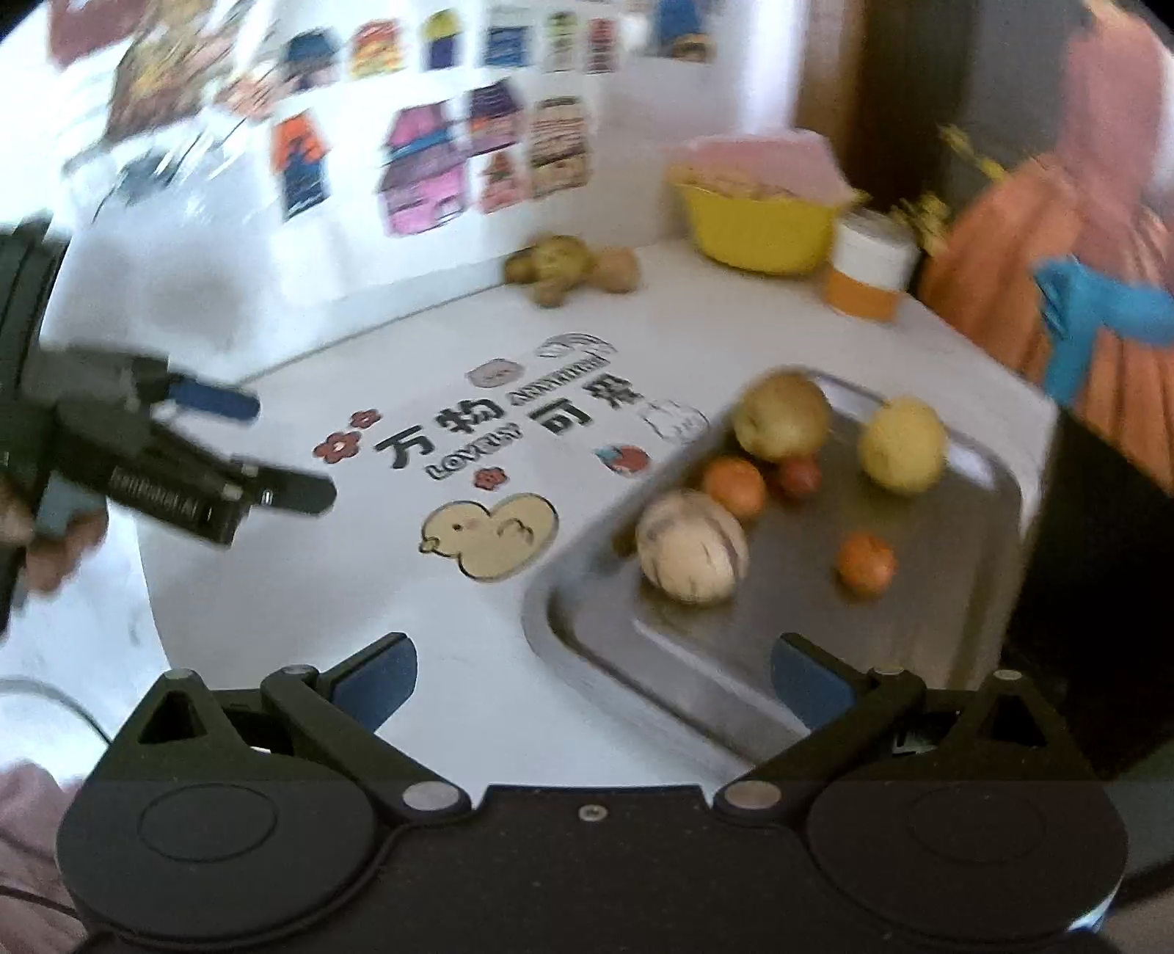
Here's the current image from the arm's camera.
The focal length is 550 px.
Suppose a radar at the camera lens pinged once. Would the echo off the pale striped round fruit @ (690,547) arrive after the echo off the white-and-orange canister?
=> No.
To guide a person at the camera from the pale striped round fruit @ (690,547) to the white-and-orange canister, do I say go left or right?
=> Right.
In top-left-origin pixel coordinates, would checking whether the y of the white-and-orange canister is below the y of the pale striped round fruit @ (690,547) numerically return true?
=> Yes.
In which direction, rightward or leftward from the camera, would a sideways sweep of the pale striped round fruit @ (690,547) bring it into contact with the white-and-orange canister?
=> Rightward.
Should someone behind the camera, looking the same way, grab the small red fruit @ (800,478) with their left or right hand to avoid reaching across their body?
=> Right.
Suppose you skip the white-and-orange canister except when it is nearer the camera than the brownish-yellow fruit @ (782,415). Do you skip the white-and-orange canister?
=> Yes.
